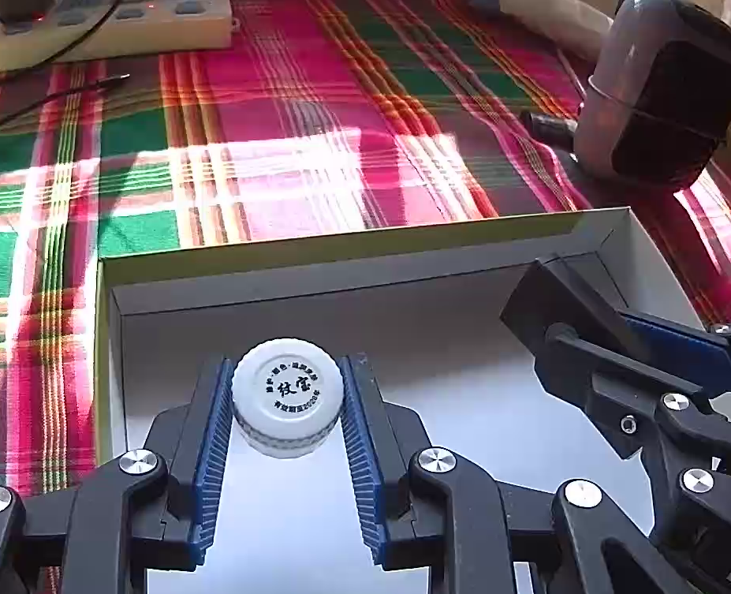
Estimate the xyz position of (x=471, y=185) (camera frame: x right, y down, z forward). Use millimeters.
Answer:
(59, -60, 259)

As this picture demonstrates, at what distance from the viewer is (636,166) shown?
0.27m

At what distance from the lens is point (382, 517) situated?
77 mm

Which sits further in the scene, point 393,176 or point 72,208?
point 393,176

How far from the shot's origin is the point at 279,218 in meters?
0.21

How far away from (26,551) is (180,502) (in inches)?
1.16

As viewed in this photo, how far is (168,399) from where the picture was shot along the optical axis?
0.16 m

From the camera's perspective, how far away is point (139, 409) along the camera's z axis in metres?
0.15

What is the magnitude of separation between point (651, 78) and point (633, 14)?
0.123 ft

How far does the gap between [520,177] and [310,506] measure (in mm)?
219

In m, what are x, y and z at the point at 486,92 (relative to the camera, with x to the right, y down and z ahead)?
(0.095, -0.148, 0.332)

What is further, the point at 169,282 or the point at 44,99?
the point at 44,99

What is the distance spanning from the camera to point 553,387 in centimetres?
13.9

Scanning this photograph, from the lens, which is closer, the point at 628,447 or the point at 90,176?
the point at 628,447

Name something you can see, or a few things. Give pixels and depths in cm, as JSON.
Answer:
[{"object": "small white bottle", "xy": [286, 405], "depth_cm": 11.0}, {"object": "power strip", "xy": [71, 27], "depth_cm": 24.1}]

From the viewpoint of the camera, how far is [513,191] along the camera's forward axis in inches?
10.48

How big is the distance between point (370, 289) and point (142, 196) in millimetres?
113

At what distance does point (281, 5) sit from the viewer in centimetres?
35.5
